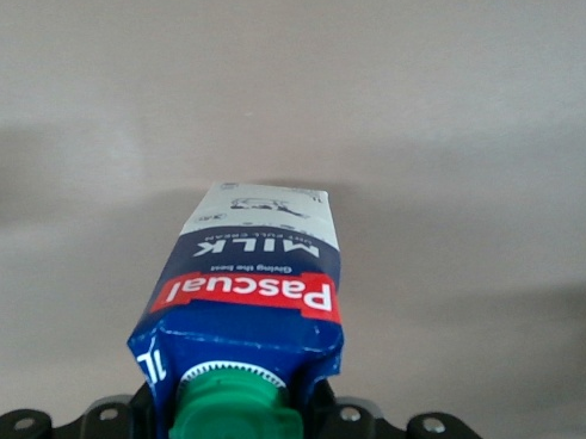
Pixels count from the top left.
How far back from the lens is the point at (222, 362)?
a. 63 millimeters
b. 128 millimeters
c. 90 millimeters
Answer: b
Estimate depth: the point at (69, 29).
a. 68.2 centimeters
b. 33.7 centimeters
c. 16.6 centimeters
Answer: b
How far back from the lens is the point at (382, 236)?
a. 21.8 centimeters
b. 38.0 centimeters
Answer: b
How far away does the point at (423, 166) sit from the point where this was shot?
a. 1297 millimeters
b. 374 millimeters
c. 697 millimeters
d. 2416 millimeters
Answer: b
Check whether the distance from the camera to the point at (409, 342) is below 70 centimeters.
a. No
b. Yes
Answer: b
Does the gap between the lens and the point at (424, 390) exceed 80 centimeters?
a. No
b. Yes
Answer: a
